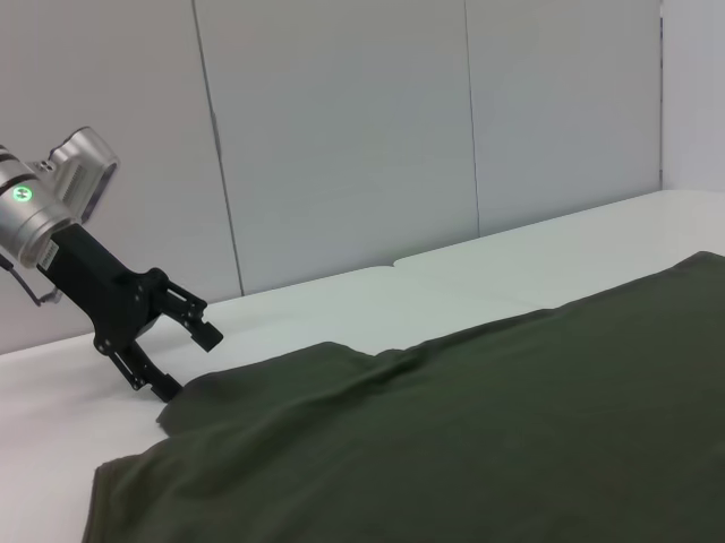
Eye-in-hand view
Find the depth of the surface at 554,25. In cm, please. Format: JSON
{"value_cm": 105.0}
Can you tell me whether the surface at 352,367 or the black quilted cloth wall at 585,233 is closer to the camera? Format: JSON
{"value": null}
Based on this photo, what's the distance between the surface at 697,60 and the surface at 337,510 in cm? Format: JSON
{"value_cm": 101.9}
Find a grey panelled wall and give the pixel. Format: JSON
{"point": [340, 137]}
